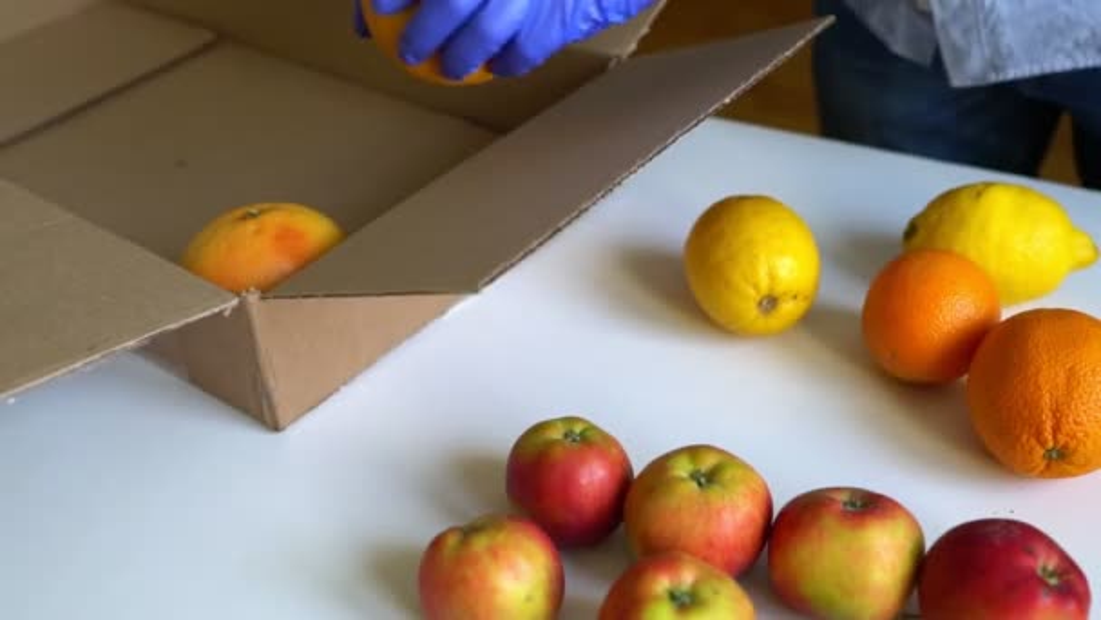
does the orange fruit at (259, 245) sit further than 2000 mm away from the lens No
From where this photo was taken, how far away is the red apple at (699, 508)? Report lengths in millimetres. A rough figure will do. I'd estimate 823 mm.
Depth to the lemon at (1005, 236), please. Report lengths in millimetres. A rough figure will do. About 966 mm from the camera.
